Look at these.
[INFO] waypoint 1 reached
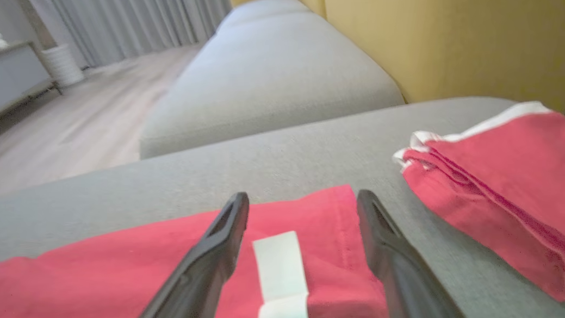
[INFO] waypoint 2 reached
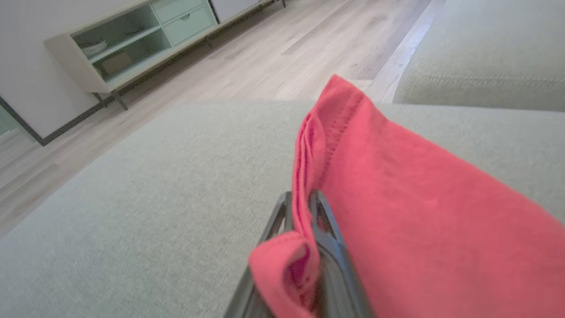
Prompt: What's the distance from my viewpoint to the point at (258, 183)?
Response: 0.268 meters

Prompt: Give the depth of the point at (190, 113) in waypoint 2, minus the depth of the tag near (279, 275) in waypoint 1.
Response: 0.357 meters

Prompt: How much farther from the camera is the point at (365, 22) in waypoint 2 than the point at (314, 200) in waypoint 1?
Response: 1.563 meters

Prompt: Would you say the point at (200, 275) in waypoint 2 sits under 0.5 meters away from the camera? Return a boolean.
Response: true

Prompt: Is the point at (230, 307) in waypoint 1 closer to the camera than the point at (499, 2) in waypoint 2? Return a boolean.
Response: true

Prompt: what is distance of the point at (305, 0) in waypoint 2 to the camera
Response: 2.810 meters

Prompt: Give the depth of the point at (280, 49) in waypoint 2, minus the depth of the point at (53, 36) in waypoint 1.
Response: -1.069 meters

